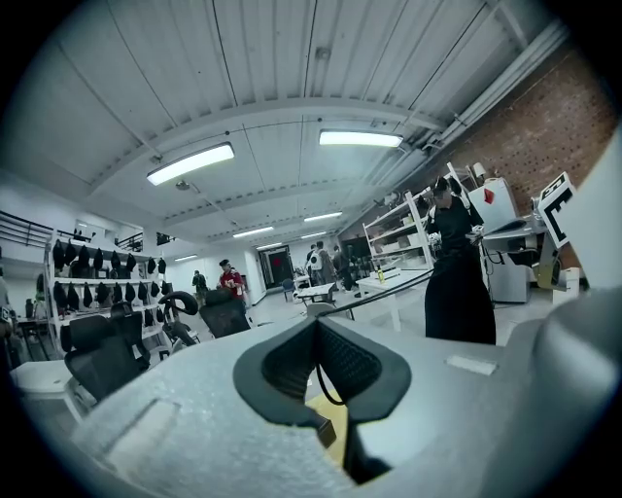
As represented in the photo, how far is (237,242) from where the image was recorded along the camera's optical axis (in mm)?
4376

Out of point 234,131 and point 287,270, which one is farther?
point 287,270

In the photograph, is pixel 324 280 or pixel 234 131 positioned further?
pixel 324 280

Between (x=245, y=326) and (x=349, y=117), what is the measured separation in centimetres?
289.5

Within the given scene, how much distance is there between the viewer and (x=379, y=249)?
377.0 centimetres

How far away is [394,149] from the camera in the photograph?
216.1cm

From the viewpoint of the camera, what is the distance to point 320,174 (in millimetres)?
2797

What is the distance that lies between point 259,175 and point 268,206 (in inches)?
47.20

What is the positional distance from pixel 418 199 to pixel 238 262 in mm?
4833

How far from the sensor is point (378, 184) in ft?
10.119

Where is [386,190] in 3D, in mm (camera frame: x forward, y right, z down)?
(3654, 1995, -1498)

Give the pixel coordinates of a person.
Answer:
(449,209)

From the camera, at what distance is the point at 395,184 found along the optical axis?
3237 millimetres

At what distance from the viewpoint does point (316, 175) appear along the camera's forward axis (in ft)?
9.203

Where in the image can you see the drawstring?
(323, 387)

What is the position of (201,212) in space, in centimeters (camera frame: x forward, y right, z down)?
(270.5, -242.4, -70.0)

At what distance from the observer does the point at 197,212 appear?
269.3 cm

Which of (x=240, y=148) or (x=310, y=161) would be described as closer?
(x=240, y=148)

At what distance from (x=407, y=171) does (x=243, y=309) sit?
387.1 centimetres
